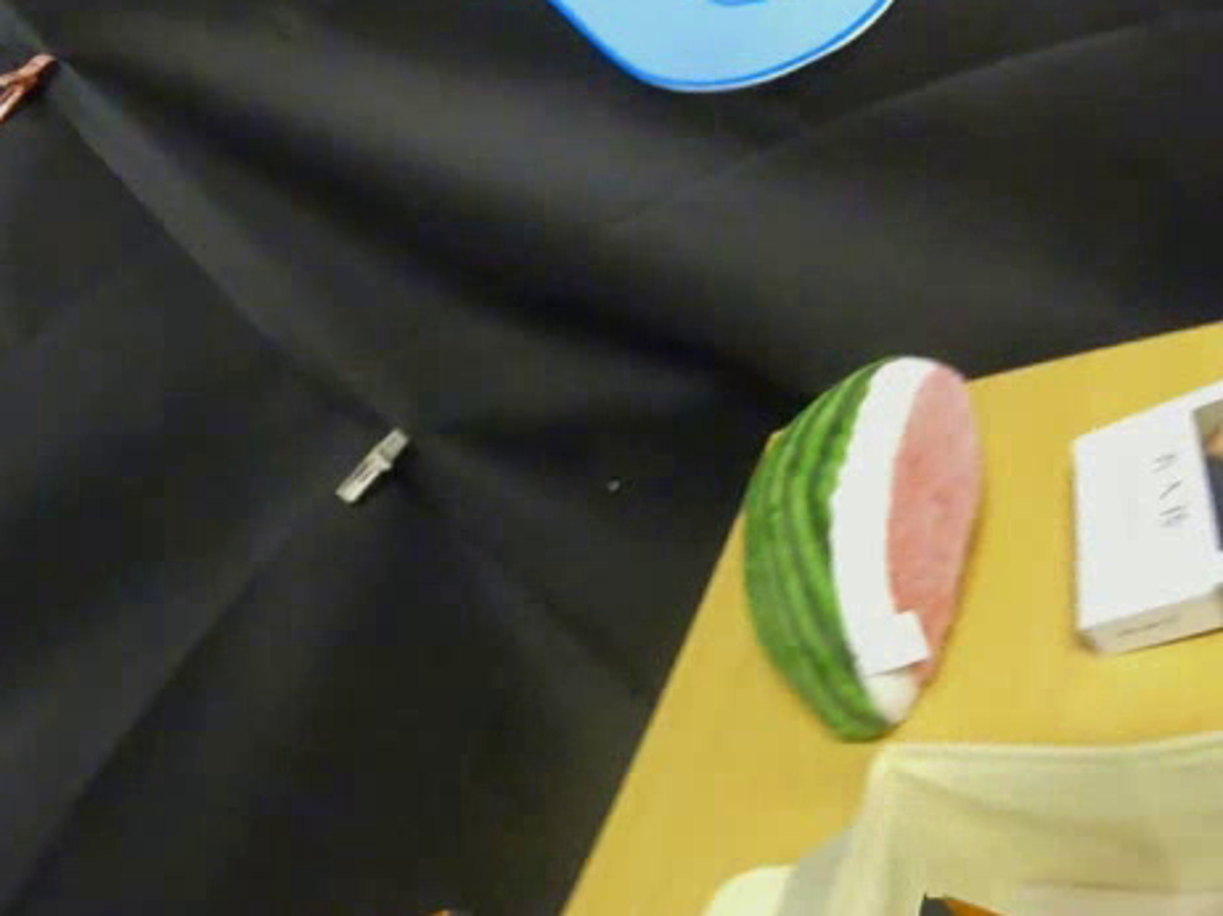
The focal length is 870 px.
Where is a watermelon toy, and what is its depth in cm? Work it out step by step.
Location: (866, 477)
Edges: (745, 516), (962, 566)
Apparent size = √((962 − 745)² + (566 − 516)²) = 223 px
Actual size ≈ 14.3 cm
Depth = focal length × actual size / apparent size = 870 × 14.3 / 223 = 55.8 cm
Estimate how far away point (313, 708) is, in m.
0.88
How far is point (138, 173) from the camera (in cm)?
74.6
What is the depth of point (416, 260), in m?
0.85
